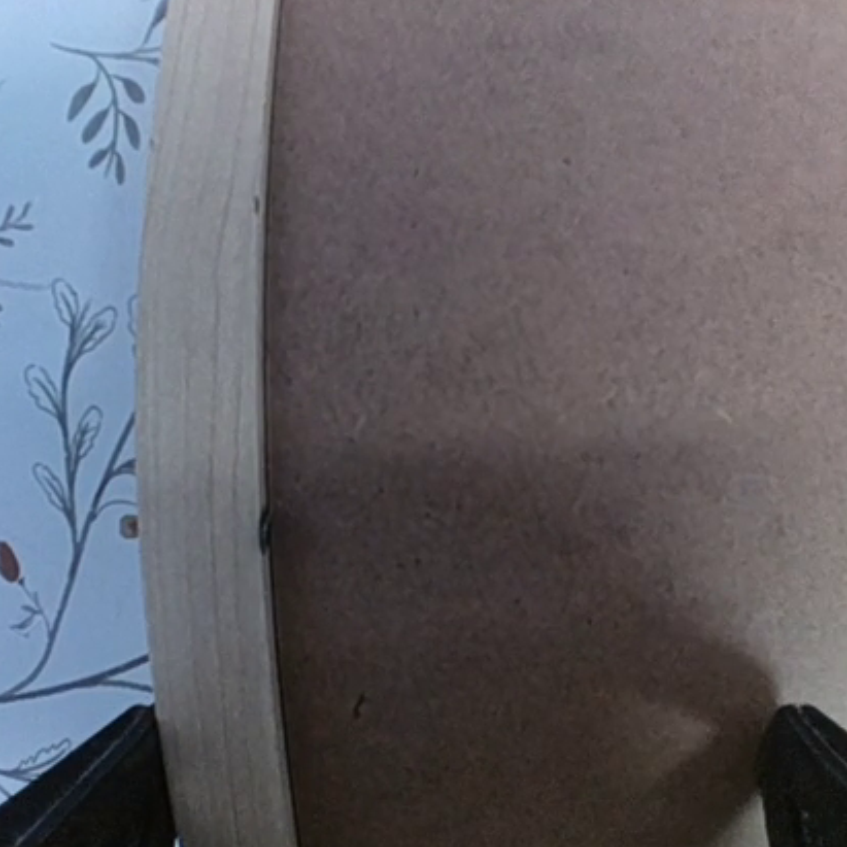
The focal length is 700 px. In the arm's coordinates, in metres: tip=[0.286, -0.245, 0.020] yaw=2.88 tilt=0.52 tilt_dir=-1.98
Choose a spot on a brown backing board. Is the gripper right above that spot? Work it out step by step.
Brown backing board: at (703, 322)
Going straight down, the gripper lands at: (469, 738)
Error right in the picture ≈ 0.037 m
Error up in the picture ≈ 0.065 m
Picture right, in the arm's axes = (cos(yaw), sin(yaw)) = (cos(2.88), sin(2.88)) = (-0.966, 0.259)
Picture up, in the arm's axes = (-sin(yaw), cos(yaw)) = (-0.259, -0.966)
Move = error right × picture right + error up × picture up = 0.037 × (-0.966, 0.259) + 0.065 × (-0.259, -0.966) = (-0.053, -0.053) m
Goal = tip + move = (0.286, -0.245) + (-0.053, -0.053) = (0.233, -0.298) m
Distance to move = √((-0.053)² + (-0.053)²) = 0.075 m
Lined up (within 0.02 m)? 0.075 ≥ 0.02, so no
